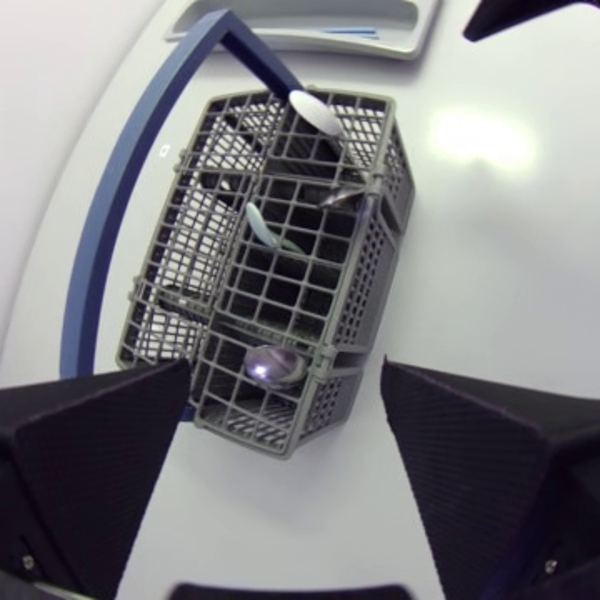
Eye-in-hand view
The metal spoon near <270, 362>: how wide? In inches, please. Approx. 0.9 in
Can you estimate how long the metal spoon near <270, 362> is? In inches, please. Approx. 1.3 in
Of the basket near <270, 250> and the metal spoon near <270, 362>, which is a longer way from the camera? The basket
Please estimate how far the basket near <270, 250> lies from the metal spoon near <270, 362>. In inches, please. Approx. 2.6 in
